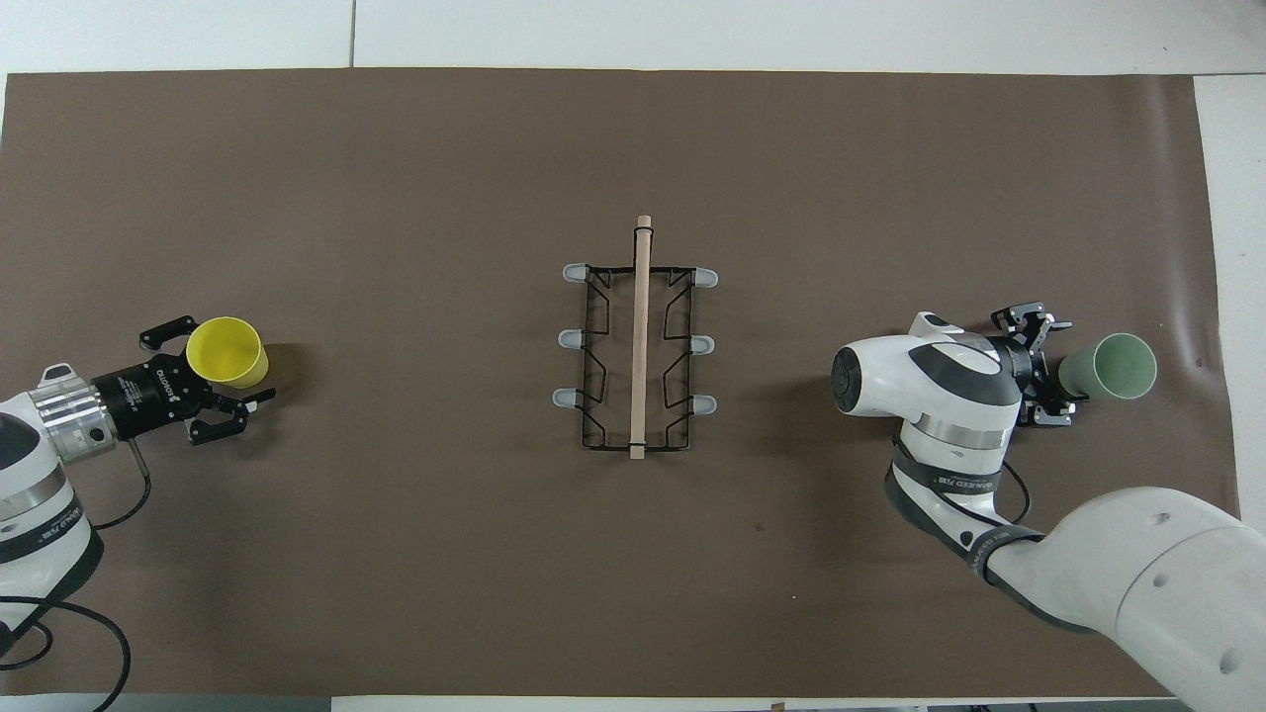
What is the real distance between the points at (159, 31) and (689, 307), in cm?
80.8
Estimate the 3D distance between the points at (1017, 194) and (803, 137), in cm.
28.6
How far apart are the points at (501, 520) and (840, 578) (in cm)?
42.0
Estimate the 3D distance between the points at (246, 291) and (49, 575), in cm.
37.9
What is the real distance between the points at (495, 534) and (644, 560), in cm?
18.7
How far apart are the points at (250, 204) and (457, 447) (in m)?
0.42
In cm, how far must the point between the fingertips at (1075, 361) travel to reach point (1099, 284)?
12.1
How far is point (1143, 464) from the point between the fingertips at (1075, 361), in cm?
15.8
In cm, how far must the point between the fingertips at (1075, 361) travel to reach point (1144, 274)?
16.6
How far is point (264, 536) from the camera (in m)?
0.82
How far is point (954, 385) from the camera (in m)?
0.62
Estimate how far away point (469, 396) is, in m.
0.85
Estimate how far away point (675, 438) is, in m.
0.84
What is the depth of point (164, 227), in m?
0.88
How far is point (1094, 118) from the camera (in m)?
0.89
